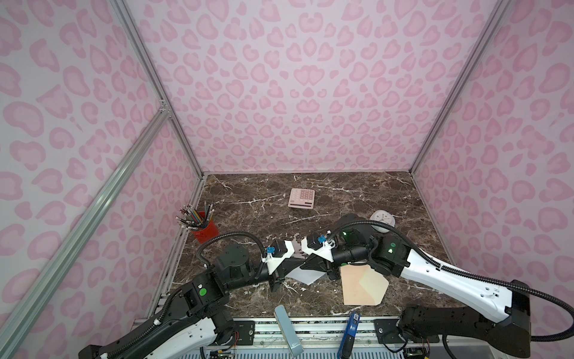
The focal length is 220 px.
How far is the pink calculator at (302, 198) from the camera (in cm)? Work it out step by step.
Physical span ≈ 13.0 cm
Endpoints: (288, 198), (315, 198)
Span in the image = 315 - 288 = 27 px
Distance = focal length · physical span / span in the image = 220 · 13.0 / 27 = 105.9 cm
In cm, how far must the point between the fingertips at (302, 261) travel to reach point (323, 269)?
6.1
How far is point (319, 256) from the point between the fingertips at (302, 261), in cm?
7.8
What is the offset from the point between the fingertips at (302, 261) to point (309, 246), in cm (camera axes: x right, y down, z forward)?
1.3, -6.0, -8.0
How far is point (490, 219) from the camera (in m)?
0.798
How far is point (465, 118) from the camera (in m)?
0.902
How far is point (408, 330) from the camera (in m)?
0.643
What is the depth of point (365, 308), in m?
0.801
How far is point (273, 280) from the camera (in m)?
0.534
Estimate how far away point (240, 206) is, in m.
1.097
